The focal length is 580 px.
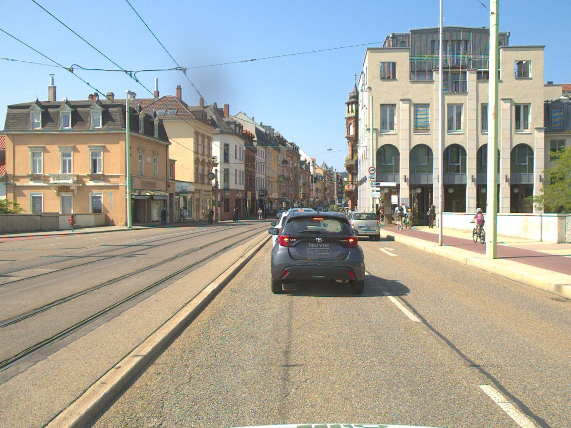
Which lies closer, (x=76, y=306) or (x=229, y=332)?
(x=229, y=332)

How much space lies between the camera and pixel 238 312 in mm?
8654

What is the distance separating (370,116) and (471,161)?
10033 millimetres

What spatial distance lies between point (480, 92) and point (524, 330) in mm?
44610

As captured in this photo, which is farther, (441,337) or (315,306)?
(315,306)

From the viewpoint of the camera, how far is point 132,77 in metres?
16.8

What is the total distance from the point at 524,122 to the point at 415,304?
44.2 metres

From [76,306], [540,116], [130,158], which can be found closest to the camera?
[76,306]

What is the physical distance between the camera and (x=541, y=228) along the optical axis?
23419mm

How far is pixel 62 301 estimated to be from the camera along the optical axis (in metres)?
9.55

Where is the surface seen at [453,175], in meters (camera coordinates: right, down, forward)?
(14.44, -3.16, 48.89)

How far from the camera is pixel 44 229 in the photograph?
41.5 meters

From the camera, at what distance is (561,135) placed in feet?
160

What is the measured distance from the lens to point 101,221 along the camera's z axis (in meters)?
51.6

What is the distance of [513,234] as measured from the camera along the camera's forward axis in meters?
26.5

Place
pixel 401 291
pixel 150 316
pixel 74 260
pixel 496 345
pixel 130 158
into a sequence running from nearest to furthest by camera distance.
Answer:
pixel 496 345
pixel 150 316
pixel 401 291
pixel 74 260
pixel 130 158

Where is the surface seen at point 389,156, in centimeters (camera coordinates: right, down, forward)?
(905, -473, 4951)

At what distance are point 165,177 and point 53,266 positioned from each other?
156ft

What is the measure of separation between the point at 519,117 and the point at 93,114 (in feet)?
122

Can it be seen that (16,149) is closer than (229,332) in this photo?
No

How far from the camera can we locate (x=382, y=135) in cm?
4905

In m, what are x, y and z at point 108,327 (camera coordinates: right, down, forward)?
(-2.17, 1.33, 7.20)

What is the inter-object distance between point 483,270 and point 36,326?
11.3m
